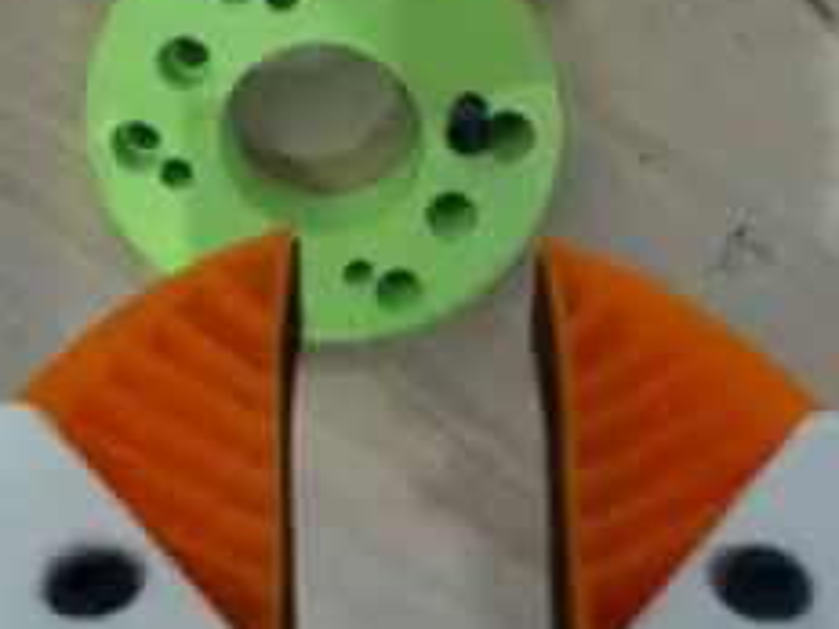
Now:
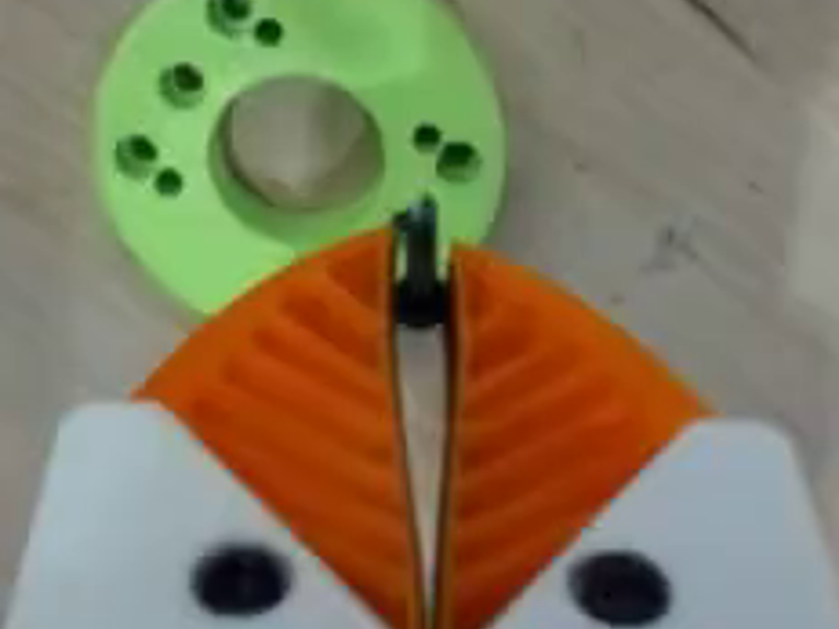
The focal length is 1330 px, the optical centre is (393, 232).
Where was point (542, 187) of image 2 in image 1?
[602, 178]
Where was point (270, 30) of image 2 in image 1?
out of view
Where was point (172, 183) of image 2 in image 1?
[179, 174]
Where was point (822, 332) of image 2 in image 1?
out of view
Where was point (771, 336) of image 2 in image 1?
out of view
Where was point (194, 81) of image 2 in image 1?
[198, 55]
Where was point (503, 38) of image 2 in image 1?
[561, 9]
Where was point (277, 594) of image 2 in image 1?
on the gripper
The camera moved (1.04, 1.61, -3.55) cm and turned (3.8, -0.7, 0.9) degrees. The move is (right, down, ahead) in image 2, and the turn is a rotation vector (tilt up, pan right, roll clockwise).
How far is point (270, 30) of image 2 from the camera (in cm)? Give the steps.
Match in image 1: out of view, so can't triangulate
Estimated depth ~ 27.5 cm
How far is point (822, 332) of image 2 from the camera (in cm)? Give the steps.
Match in image 1: out of view, so can't triangulate
Estimated depth ~ 31.3 cm
